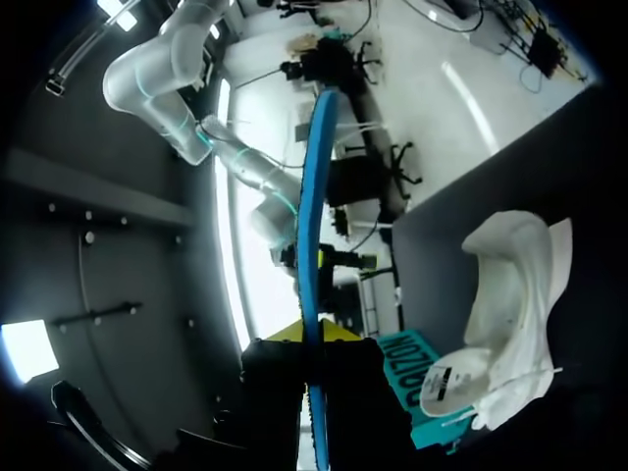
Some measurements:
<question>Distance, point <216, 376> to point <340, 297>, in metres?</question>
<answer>~2.566 m</answer>
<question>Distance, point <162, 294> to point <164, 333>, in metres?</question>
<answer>~0.537 m</answer>
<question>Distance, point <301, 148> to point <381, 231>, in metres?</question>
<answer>~1.829 m</answer>
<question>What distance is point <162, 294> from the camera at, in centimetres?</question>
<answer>~222.2 cm</answer>
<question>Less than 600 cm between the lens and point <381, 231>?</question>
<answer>yes</answer>
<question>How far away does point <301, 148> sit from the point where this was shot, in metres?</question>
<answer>~3.159 m</answer>
